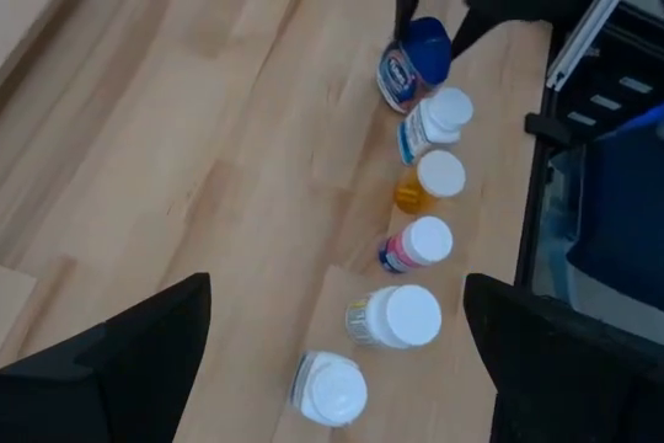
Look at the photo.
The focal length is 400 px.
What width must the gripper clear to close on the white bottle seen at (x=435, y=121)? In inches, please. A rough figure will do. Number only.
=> 2
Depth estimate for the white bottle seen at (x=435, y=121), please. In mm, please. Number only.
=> 373
